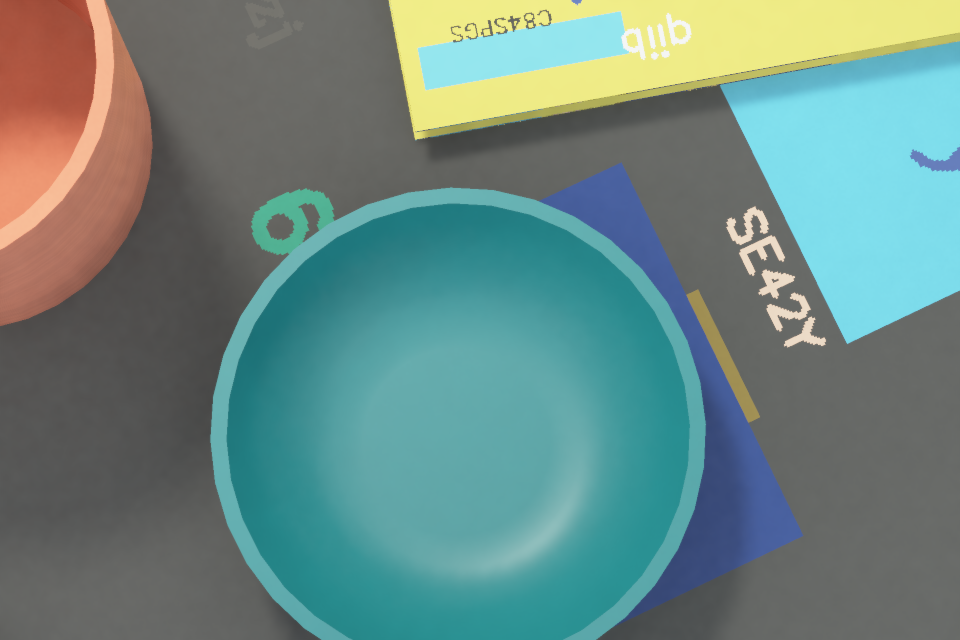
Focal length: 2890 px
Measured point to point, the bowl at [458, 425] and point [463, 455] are 0.2 in apart.
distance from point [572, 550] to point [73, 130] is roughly 5.0 in
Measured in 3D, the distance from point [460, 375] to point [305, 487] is 1.5 in.
